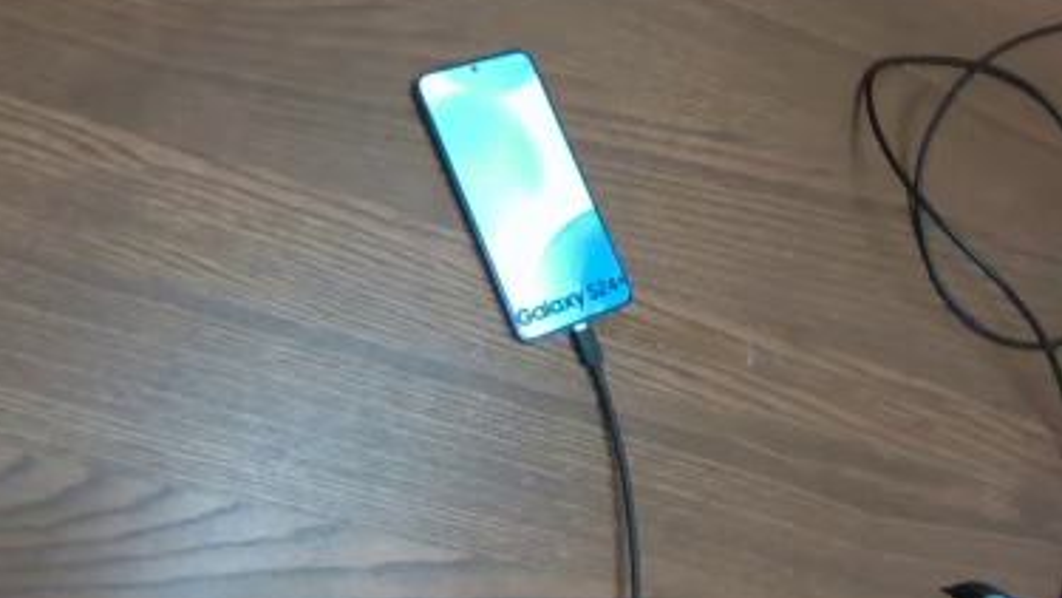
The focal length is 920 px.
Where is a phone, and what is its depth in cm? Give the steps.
Position in the image: (482, 97)
Edge pixels: (469, 62), (577, 321)
Apparent size = sqrt((577 - 469)**2 + (321 - 62)**2) = 281 px
Physical size ~ 15.5 cm
Distance from the camera = focal length * physical size / apparent size = 920 * 15.5 / 281 = 50.7 cm
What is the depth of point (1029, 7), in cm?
68.2
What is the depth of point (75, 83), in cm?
44.7
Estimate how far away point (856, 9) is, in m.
0.62
